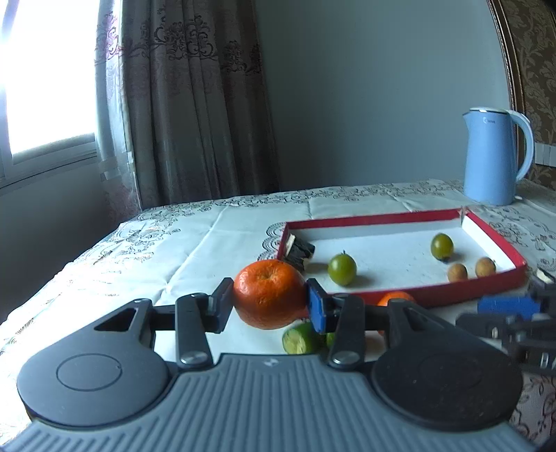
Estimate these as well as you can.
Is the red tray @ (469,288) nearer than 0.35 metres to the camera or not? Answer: yes
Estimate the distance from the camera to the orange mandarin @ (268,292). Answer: 0.125 metres
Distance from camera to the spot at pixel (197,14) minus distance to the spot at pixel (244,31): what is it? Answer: -0.345 metres
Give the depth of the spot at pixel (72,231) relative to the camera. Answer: 0.680 metres
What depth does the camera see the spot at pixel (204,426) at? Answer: 0.038 metres
